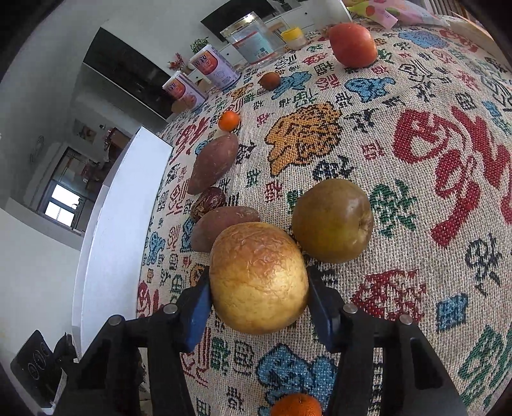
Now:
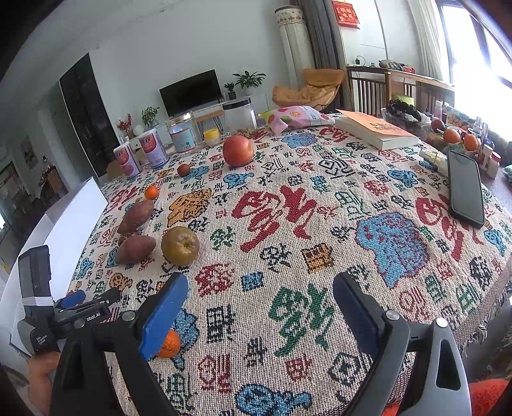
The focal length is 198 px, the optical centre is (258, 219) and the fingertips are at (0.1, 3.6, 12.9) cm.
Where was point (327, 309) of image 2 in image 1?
out of view
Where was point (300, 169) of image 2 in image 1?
[465, 83]
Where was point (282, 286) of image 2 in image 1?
[487, 324]
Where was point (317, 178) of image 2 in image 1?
[489, 105]
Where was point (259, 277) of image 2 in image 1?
[462, 305]
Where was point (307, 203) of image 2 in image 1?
[499, 150]
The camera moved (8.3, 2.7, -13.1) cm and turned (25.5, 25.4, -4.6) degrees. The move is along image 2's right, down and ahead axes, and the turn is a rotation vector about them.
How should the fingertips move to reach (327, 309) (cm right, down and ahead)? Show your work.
In image 1: out of view, so can't triangulate
Depth ≈ 16.0 cm
Right of the camera ≈ 6.2 cm
Down from the camera ≈ 8.2 cm
Offset = (right, down, depth) - fingertips = (6.2, 8.2, 16.0) - (0.1, 3.6, 12.9) = (6.1, 4.6, 3.1) cm
Would the fingertips close on that exact spot? no
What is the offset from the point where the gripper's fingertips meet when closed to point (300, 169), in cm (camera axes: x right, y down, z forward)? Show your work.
In image 1: (465, 83)
Lens distortion: too large to triangulate
Depth ≈ 33.2 cm
Right of the camera ≈ 7.3 cm
Down from the camera ≈ -8.9 cm
Offset = (right, down, depth) - fingertips = (7.3, -8.9, 33.2) - (0.1, 3.6, 12.9) = (7.2, -12.5, 20.3) cm
Would the fingertips close on that exact spot? no
